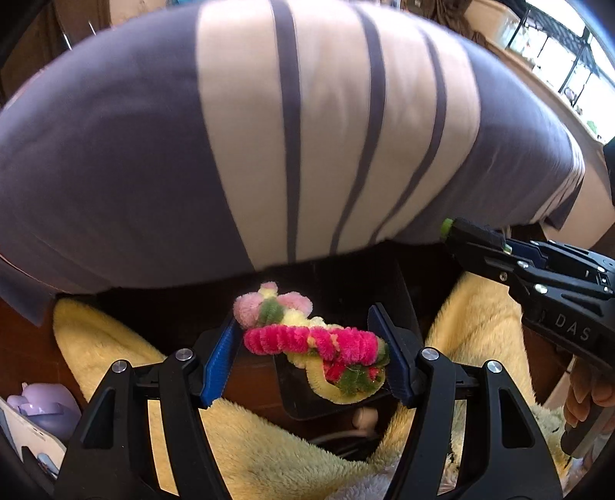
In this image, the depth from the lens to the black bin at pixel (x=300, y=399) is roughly 22.8 cm.
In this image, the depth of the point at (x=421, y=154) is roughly 15.5 cm.
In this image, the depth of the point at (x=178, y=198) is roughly 14.2 cm.
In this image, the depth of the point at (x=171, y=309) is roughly 39.5 cm.
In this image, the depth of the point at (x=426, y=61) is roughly 10.8 cm.
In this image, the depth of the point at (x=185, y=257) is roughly 21.3 cm.
